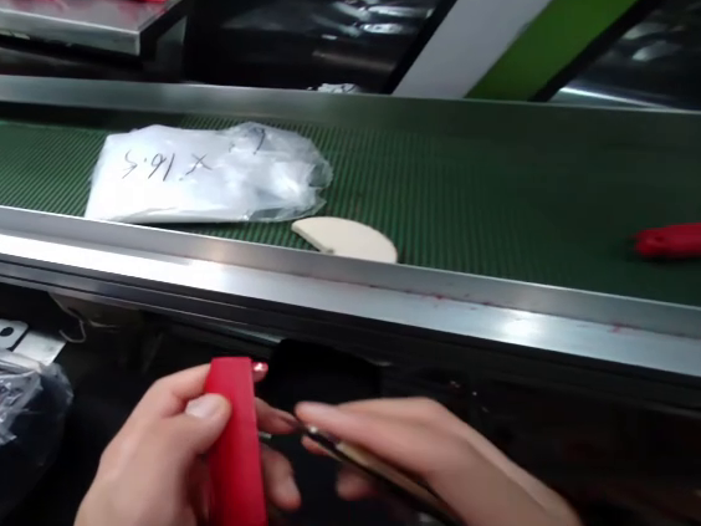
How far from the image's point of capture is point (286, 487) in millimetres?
153

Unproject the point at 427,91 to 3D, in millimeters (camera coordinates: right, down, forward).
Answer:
(77, -270, 594)

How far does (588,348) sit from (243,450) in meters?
0.30

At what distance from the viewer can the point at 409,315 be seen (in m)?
0.34

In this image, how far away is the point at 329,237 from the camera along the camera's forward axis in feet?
1.23

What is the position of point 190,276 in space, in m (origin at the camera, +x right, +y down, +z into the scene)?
(-0.126, 0.013, 0.318)

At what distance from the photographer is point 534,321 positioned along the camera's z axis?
368 mm

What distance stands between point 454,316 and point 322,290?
9.6 centimetres

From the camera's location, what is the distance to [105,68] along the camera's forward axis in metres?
0.50

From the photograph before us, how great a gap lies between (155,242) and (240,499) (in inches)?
10.46

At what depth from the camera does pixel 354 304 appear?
33.5cm

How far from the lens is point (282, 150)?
432 millimetres

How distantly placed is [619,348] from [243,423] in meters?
0.32

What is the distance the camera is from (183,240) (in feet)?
1.07

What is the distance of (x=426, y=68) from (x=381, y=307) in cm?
41.7

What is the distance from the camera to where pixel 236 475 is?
138 mm

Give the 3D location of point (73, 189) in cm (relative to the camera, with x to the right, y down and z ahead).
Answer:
(-28.0, -11.3, 36.4)

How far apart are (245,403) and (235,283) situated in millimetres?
186
